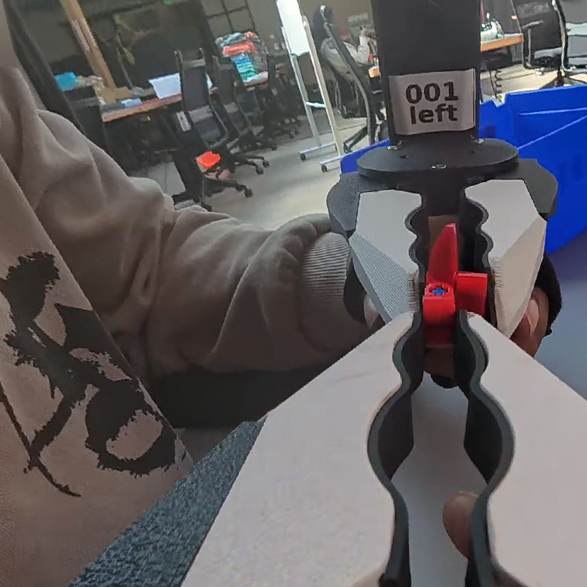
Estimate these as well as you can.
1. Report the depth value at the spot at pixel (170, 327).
That's 38.7 cm.
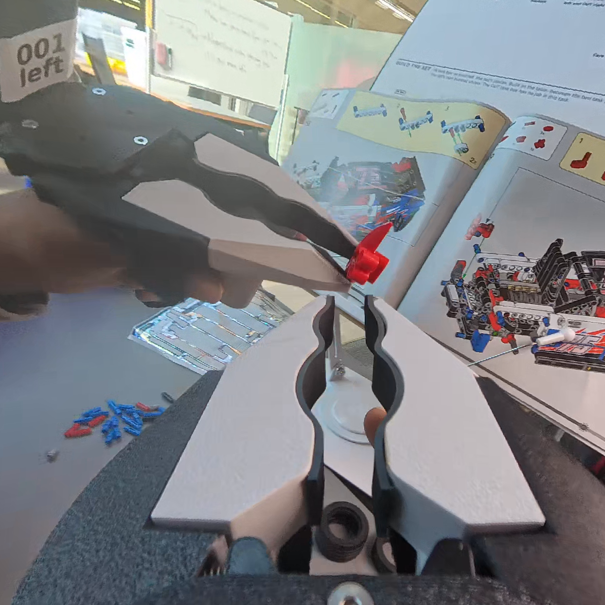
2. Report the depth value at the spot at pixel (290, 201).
That's 19.5 cm.
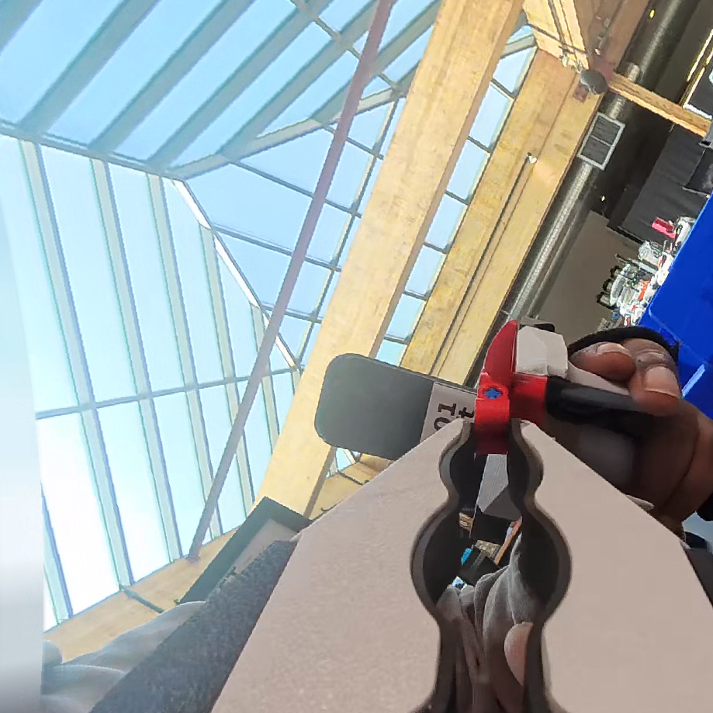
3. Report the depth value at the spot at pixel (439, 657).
That's 7.1 cm.
